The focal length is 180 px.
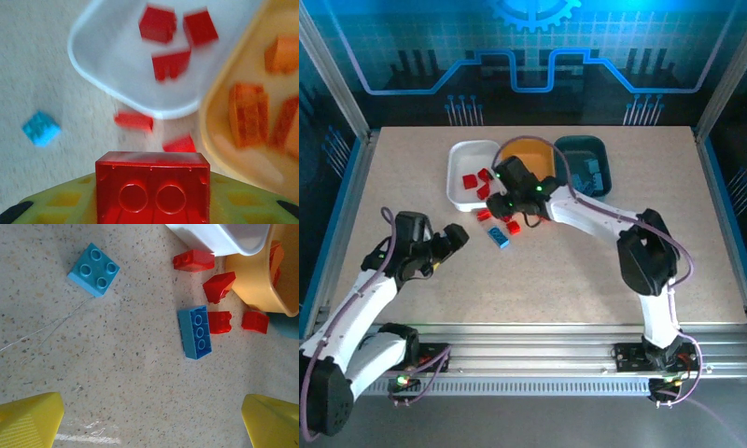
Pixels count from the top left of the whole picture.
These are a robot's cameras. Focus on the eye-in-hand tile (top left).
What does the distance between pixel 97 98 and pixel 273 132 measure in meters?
0.218

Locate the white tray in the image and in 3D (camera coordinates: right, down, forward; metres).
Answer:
(94, 56), at (-0.073, -0.075, 0.238)

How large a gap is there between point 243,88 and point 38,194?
21.0 cm

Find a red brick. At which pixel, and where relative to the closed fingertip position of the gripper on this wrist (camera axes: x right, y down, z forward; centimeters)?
(153,184), offset (0.0, -0.5, -1.7)

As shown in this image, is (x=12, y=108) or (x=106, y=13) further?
(x=12, y=108)

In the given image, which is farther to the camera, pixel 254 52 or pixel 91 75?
pixel 254 52

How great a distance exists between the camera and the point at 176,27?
9.84 inches

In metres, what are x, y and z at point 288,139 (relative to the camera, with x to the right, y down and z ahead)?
(0.134, 0.025, 0.175)

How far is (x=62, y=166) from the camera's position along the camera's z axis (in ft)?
0.747

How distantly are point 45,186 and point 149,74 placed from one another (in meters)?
0.192

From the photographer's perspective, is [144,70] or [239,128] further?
[144,70]

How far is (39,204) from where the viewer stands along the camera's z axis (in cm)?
6.2

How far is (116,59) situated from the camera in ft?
0.827

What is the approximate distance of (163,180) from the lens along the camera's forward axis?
7.6 cm

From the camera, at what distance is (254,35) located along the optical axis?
23.3 centimetres

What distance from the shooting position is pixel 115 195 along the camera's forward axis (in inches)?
3.05

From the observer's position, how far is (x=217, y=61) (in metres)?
0.238

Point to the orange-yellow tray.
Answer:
(210,126)

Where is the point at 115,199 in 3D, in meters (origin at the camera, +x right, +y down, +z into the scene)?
(-0.015, 0.036, 0.078)

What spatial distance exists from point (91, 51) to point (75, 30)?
0.111 ft
